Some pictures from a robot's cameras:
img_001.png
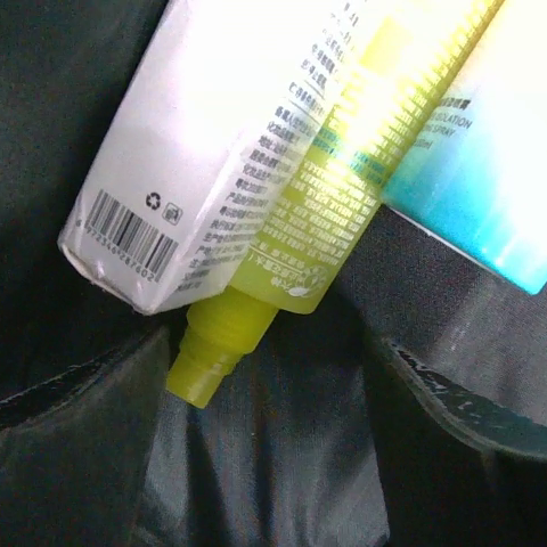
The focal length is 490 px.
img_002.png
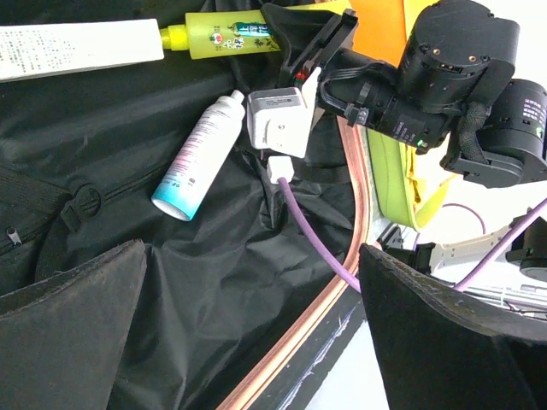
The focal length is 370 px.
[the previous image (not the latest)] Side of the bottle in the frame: right.
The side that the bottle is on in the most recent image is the left.
